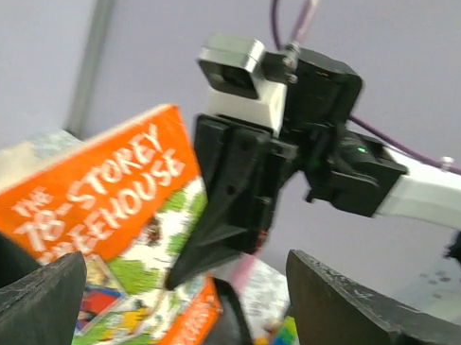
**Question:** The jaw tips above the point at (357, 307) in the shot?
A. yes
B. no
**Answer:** A

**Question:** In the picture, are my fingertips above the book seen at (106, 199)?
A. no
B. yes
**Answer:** A

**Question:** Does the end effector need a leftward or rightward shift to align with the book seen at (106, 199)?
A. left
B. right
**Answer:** A

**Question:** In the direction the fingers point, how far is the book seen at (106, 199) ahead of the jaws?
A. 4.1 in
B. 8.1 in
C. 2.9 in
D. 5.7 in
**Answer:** C

